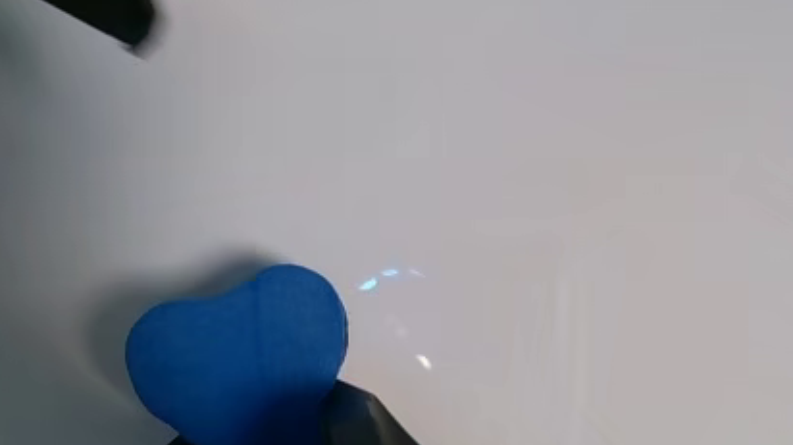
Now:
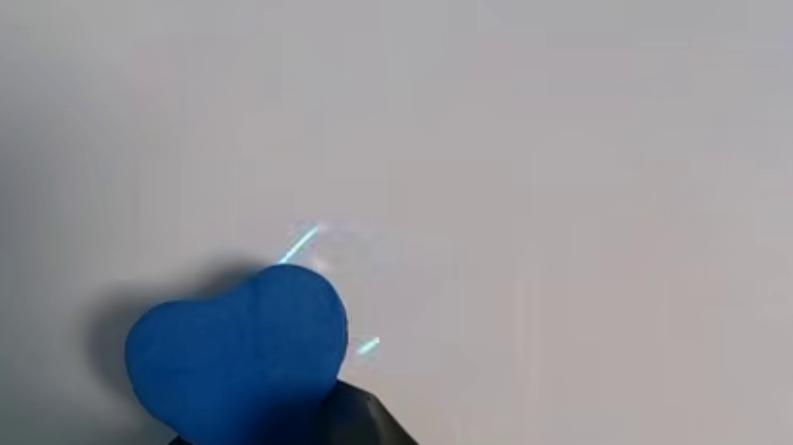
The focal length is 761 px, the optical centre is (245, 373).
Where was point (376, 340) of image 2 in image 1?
out of view
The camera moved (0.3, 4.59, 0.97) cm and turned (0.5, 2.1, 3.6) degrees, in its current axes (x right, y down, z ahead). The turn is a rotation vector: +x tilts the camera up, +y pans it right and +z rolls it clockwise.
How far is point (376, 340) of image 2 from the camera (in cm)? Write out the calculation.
Match in image 1: out of view, so can't triangulate
Depth by eye ≈ 15.4 cm
